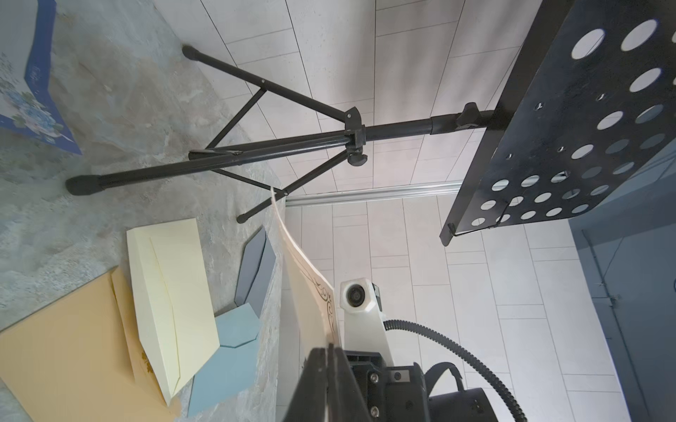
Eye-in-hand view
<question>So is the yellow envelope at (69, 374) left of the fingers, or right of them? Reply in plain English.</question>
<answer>Going by the photo, left.</answer>
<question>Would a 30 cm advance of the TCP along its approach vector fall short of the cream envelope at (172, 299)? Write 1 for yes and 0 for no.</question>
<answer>0</answer>
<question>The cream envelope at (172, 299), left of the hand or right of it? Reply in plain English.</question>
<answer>For the cream envelope at (172, 299), it's left.</answer>
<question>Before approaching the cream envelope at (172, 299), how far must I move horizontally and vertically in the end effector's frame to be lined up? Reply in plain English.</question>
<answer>Move the gripper 22.3 cm left and 15.8 cm down.</answer>
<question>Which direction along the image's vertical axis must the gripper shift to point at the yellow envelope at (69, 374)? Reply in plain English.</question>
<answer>Move down in the image.</answer>
